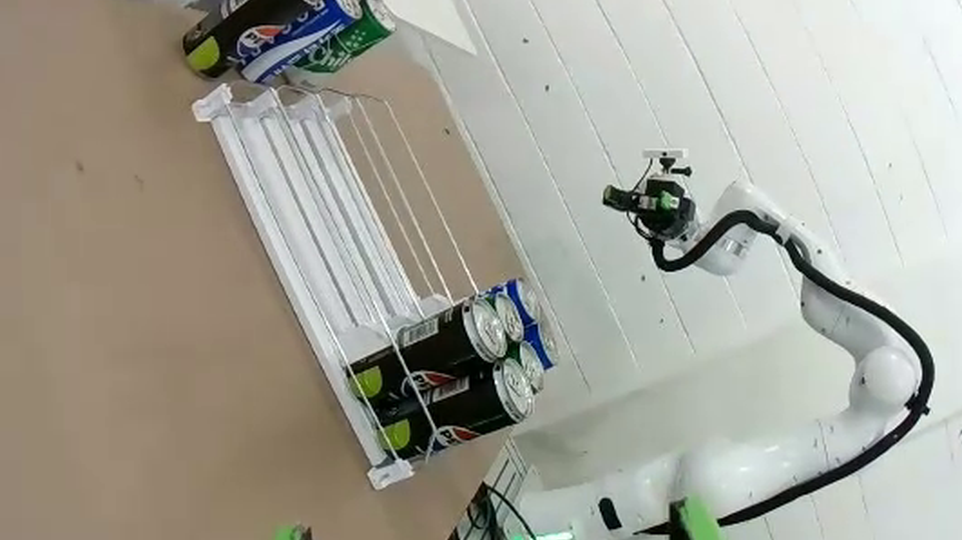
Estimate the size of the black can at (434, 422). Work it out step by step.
Physical span ≈ 13.8 cm
Edge pixels: (382, 444), (527, 384)
Apparent span = √((527 - 382)² + (444 - 384)²) = 157 px
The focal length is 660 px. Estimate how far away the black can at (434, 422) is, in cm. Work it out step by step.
Depth = focal length × physical span / apparent span = 660 × 13.8 / 157 = 58.0 cm
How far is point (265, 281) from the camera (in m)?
0.525
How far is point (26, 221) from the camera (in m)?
0.320
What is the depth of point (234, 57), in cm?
52.6
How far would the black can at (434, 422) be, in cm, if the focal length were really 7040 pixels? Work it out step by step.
Depth = focal length × physical span / apparent span = 7040 × 13.8 / 157 = 618.8 cm
